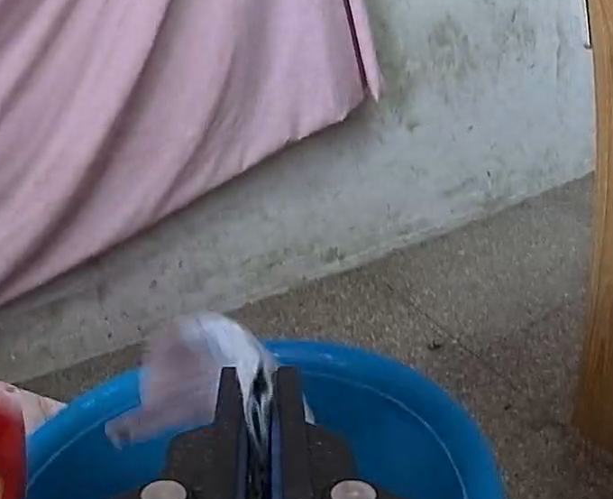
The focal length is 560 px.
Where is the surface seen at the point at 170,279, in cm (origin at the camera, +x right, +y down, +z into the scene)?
(-29.1, 6.4, 116.8)

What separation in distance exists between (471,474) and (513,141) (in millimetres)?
1343

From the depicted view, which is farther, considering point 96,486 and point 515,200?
point 515,200

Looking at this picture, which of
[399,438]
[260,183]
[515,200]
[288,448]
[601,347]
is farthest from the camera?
[515,200]

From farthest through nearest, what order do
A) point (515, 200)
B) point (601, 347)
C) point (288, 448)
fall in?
point (515, 200), point (601, 347), point (288, 448)

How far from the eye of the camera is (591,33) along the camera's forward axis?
51.3 cm

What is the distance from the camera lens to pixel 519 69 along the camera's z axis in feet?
4.41

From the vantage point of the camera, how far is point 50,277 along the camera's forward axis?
0.99 meters

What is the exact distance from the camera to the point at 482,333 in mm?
1023

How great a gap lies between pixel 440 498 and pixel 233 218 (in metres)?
0.98

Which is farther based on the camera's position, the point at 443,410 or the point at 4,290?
the point at 4,290

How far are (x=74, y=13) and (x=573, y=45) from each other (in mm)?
1312

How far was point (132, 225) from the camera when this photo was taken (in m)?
1.02

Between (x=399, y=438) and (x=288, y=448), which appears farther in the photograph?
(x=399, y=438)

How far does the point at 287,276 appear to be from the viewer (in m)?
1.28

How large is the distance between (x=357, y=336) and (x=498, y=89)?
0.75 m

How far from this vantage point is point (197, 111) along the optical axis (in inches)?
38.88

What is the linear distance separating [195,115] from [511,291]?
0.74m

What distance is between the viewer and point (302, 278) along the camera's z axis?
129.3cm

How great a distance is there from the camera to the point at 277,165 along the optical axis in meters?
1.18

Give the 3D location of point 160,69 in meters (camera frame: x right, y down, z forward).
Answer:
(-0.261, -0.330, 0.948)

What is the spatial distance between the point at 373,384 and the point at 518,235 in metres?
1.15

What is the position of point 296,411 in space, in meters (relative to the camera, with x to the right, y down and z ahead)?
(-0.002, 0.032, 0.105)
